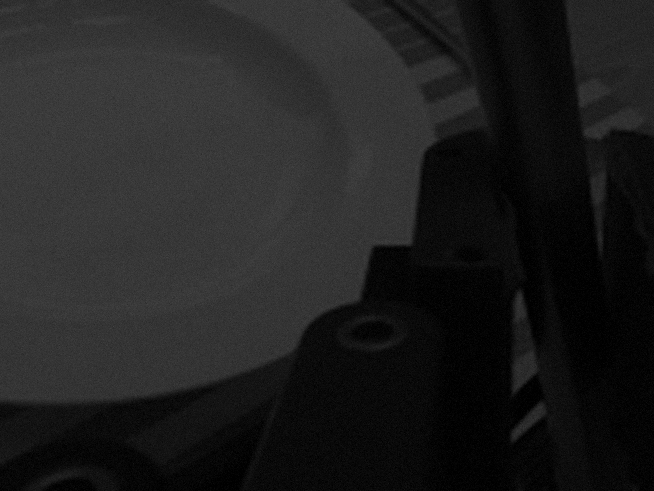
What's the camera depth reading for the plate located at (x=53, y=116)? 31.1 cm
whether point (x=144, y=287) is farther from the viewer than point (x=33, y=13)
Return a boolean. false
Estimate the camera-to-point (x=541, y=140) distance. 8.9 cm
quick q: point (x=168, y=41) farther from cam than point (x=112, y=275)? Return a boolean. true
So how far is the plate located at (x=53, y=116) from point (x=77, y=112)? 0.8 cm
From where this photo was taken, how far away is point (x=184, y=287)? 27.5 cm
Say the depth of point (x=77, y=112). 31.5 cm
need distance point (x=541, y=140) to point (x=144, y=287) 20.1 cm
